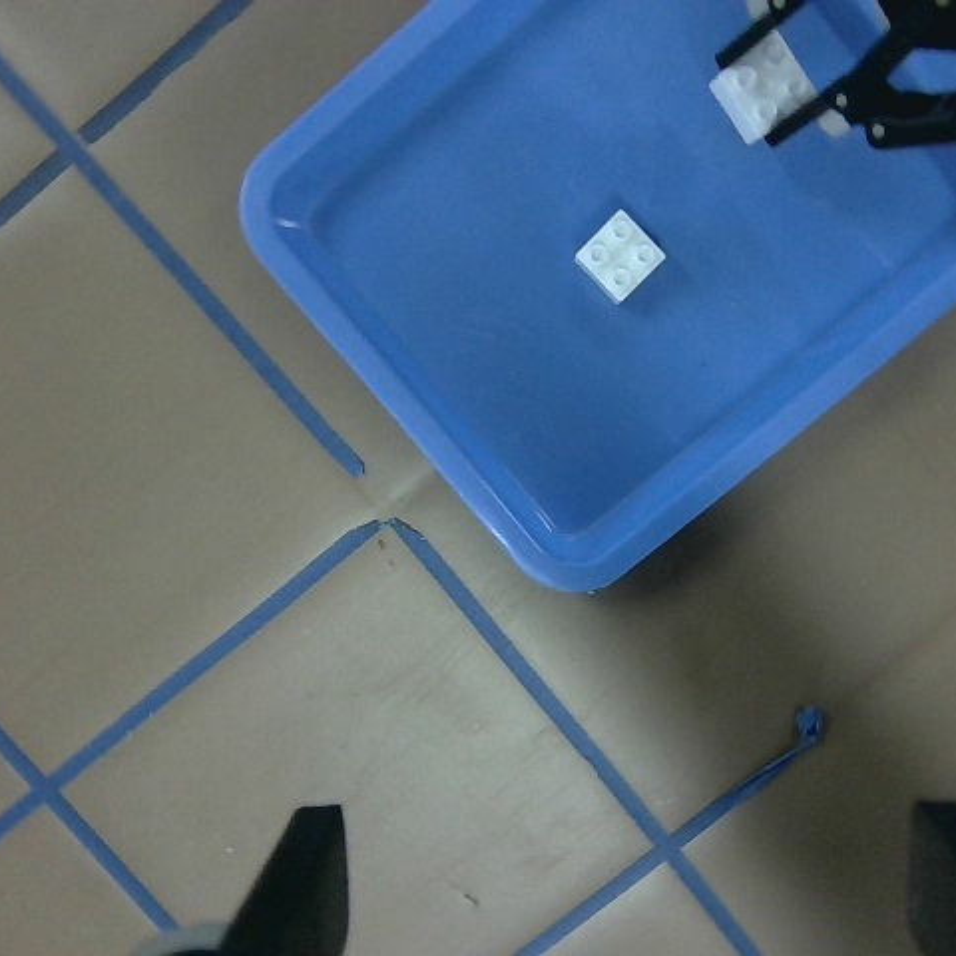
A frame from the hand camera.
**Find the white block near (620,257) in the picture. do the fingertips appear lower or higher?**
lower

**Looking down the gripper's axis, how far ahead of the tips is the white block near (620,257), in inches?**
12.3 inches

